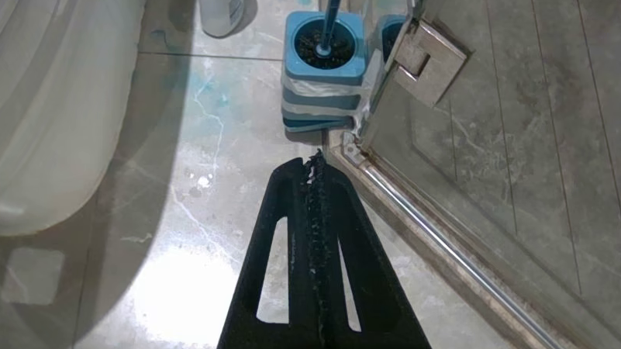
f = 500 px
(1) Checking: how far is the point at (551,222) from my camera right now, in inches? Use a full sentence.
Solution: Looking through the camera, the point at (551,222) is about 20.7 in away.
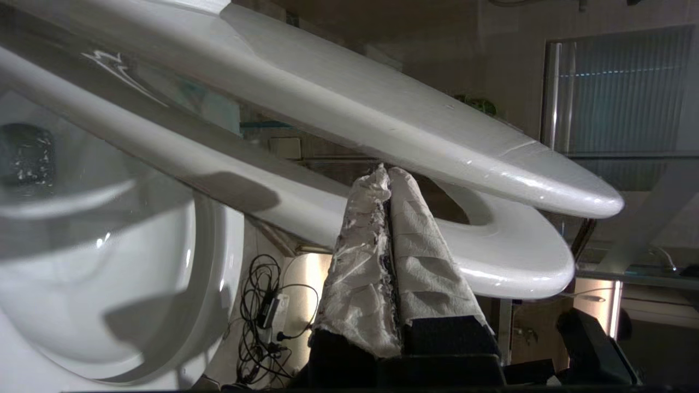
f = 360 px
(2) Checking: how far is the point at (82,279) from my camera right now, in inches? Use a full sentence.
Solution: Looking through the camera, the point at (82,279) is about 18.7 in away.
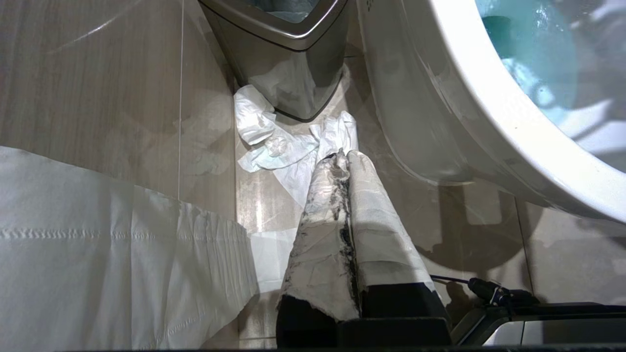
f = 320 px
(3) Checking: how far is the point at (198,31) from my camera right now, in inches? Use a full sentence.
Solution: Looking through the camera, the point at (198,31) is about 22.0 in away.
